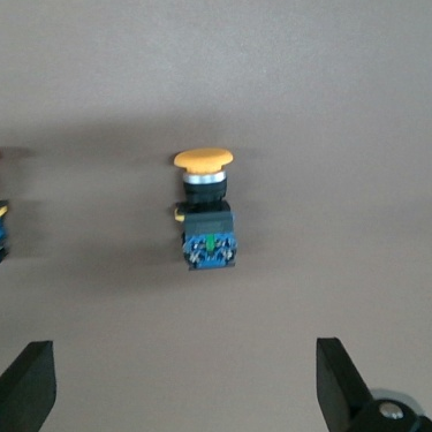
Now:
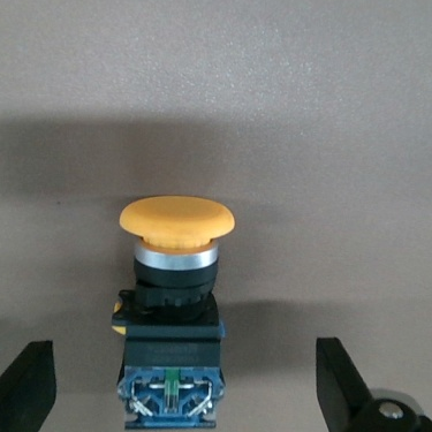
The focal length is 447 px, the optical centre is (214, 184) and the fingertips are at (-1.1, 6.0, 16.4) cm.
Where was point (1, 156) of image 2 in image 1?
[98, 137]
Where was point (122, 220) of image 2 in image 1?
[175, 161]
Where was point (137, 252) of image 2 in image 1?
[184, 178]
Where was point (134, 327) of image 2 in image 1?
[188, 215]
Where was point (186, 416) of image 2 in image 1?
[219, 261]
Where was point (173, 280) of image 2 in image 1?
[204, 189]
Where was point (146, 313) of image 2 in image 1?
[193, 207]
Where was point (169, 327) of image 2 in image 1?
[205, 213]
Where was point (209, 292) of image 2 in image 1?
[224, 194]
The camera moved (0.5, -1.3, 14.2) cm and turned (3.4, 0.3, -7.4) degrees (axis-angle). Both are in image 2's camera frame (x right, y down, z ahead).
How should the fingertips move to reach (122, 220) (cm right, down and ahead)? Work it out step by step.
Match in image 1: (175, 161)
Lens distortion: small
Without the rotation = (175, 161) rotated by (-3.4, -0.3, 7.4) degrees = (174, 182)
Disparity in x = 174 - 122 = 52 px
Pixels from centre = 174 - 214 = -40 px
Depth = (focal length * move right - pixels from centre * move ahead) / disparity = (447 * 0.5 - (-40) * 14.2) / 52 = (223.5 - (-568)) / 52 = 791.5 / 52 = 15.2 cm
Right of the camera = (x - centre x) * depth / focal length = (122 - 214) * 15.2 / 447 = -3.1 cm
Down from the camera = (y - centre y) * depth / focal length = (220 - 184) * 15.2 / 447 = 1.2 cm
Offset = (right, down, depth) - fingertips = (-3.1, 1.2, 15.2) - (-1.1, 6.0, 16.4) = (-2.0, -4.8, -1.2) cm
Between the fingers? no
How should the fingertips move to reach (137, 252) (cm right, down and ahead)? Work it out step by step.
Match in image 1: (184, 178)
Lens distortion: small
Without the rotation = (184, 178) rotated by (-3.4, -0.3, 7.4) degrees = (181, 200)
Disparity in y = 200 - 252 = -52 px
Pixels from centre = 200 - 184 = 16 px
Depth = (focal length * move down - pixels from centre * move ahead) / disparity = (447 * (-1.3) - 16 * 14.2) / (-52) = (-581.1 - 227.2) / (-52) = -808.3 / (-52) = 15.5 cm
Right of the camera = (x - centre x) * depth / focal length = (137 - 214) * 15.5 / 447 = -2.7 cm
Down from the camera = (y - centre y) * depth / focal length = (252 - 184) * 15.5 / 447 = 2.4 cm
Offset = (right, down, depth) - fingertips = (-2.7, 2.4, 15.5) - (-1.1, 6.0, 16.4) = (-1.6, -3.6, -0.9) cm
Between the fingers? no
